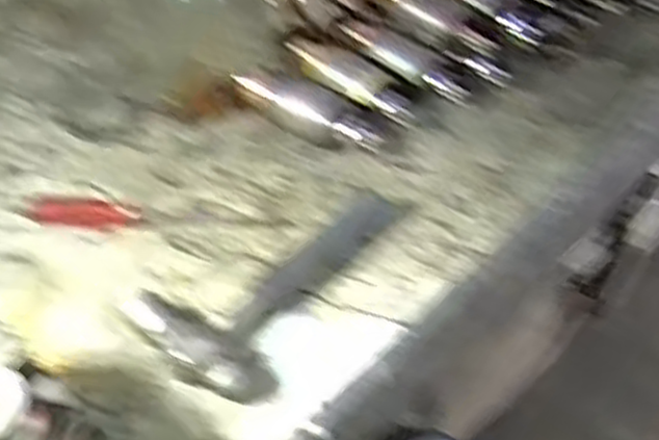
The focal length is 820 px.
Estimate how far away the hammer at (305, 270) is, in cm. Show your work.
Edge pixels: (137, 326), (403, 211)
Real size across the view ≈ 23.5 cm
Apparent size = √((403 − 137)² + (326 − 211)²) = 290 px
Depth = focal length × real size / apparent size = 820 × 23.5 / 290 = 66.4 cm
